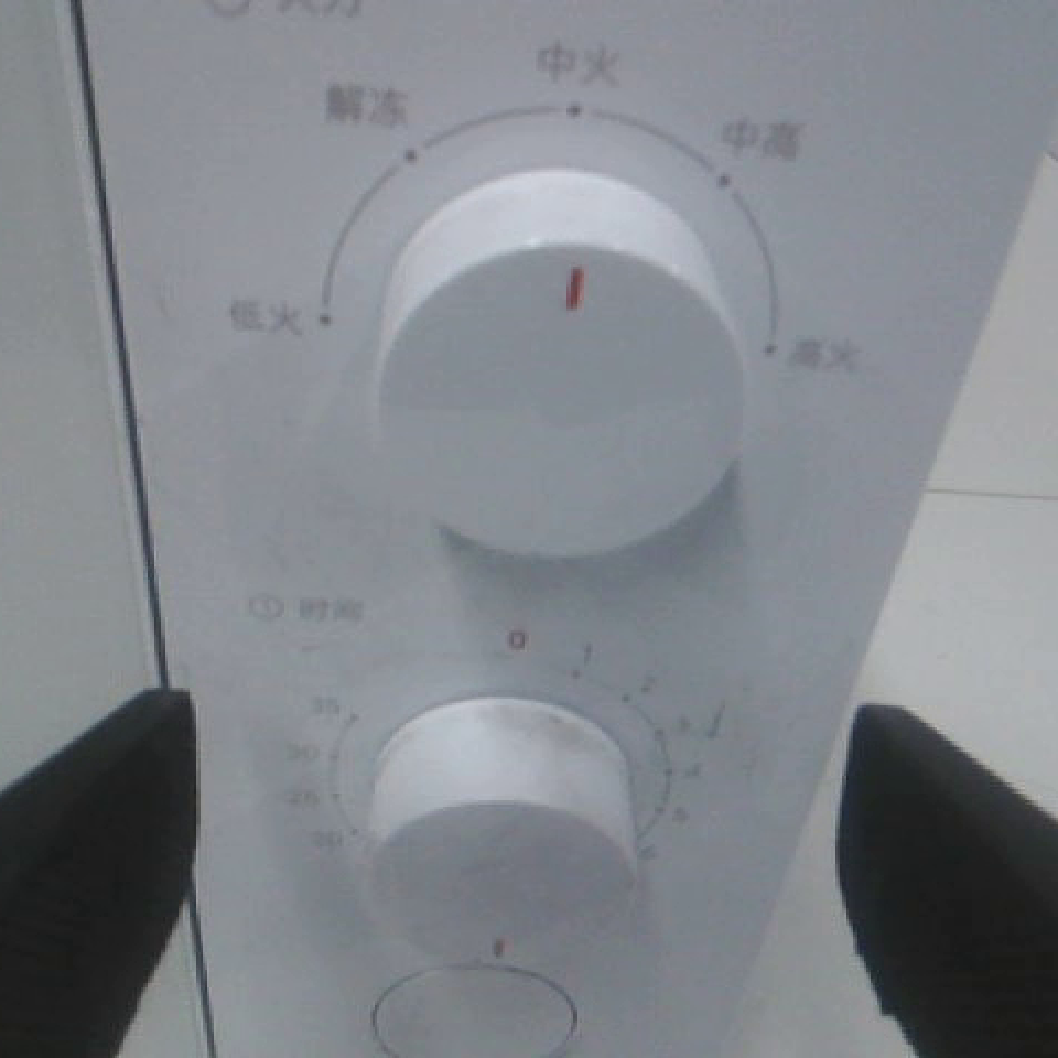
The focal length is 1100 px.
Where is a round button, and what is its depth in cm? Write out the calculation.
Position in the image: (479, 1017)
Edges: (373, 1009), (574, 1009)
Size in pixels = 574 − 373 = 201 px
Physical size ≈ 3.5 cm
Depth = focal length × physical size / size in pixels = 1100 × 3.5 / 201 = 19.2 cm
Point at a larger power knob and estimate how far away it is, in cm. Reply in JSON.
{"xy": [558, 366], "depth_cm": 10.5}
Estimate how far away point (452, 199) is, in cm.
11.2
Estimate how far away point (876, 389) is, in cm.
12.6
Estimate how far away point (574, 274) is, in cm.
10.0
